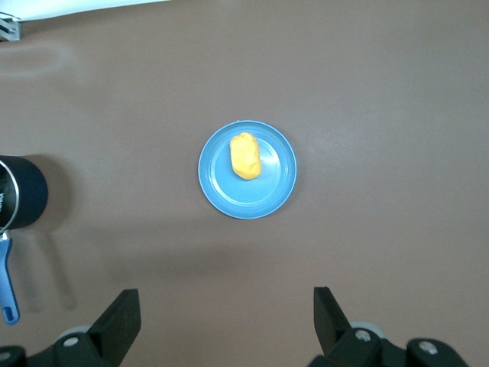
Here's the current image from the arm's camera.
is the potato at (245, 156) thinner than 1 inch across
No.
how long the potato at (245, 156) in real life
Approx. 4 inches.
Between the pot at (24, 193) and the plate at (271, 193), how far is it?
Approx. 19 inches.
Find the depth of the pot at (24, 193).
Approx. 23 inches.
